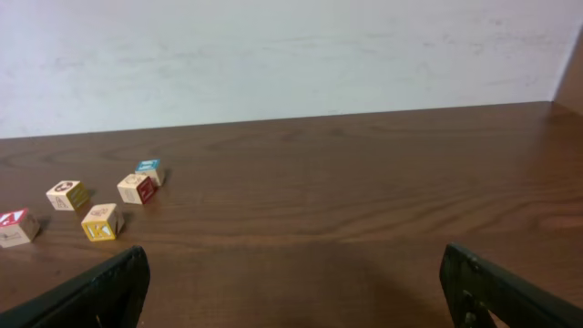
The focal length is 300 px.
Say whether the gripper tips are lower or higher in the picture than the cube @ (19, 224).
lower
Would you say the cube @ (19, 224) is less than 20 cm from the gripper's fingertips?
no
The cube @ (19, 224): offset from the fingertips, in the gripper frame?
31.0 cm to the left; 13.3 cm down; 20.2 cm forward
